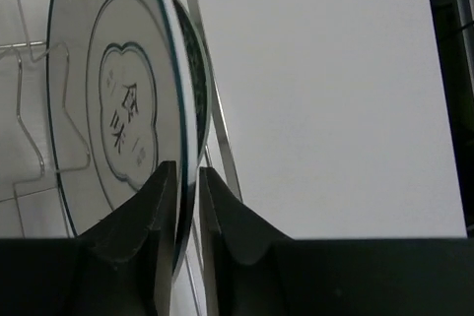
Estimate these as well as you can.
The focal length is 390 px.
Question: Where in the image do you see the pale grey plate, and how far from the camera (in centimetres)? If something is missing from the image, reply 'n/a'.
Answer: column 115, row 103, 22 centimeters

